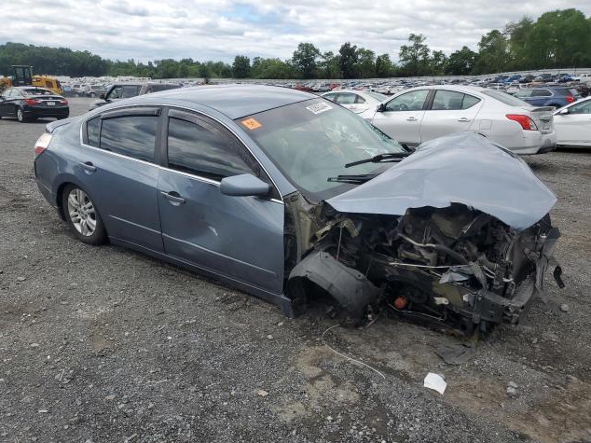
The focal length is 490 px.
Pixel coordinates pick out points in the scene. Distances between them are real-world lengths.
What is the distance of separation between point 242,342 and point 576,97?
22.9 metres

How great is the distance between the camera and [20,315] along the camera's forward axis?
3.79 meters

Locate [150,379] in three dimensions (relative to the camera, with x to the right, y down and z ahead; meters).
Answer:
(-0.88, 0.96, 2.98)

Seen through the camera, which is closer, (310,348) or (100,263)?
(310,348)

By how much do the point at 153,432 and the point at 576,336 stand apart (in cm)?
278

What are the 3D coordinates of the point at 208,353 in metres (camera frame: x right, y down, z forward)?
(-0.57, 0.87, 3.23)

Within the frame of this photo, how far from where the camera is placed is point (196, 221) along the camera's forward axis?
3740 millimetres

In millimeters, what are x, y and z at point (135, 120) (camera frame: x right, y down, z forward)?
(-1403, -884, 4296)

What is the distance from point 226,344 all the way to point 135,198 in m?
1.59

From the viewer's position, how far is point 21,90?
19.2 m

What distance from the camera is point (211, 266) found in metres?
3.80

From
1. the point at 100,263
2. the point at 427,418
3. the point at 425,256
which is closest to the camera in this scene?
the point at 427,418

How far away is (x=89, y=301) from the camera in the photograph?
3.99 m

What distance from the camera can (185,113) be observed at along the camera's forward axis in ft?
12.9

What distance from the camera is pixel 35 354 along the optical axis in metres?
3.27

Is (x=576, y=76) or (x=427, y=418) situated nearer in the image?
(x=427, y=418)

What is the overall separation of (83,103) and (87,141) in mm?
38199

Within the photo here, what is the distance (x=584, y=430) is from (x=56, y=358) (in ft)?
10.2

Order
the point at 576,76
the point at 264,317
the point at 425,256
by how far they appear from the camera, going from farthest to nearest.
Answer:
1. the point at 576,76
2. the point at 264,317
3. the point at 425,256

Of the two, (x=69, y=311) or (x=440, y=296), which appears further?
(x=69, y=311)

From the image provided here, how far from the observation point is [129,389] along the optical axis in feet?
9.49

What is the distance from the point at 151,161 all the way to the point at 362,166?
1.73m

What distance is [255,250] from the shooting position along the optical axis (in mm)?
3424
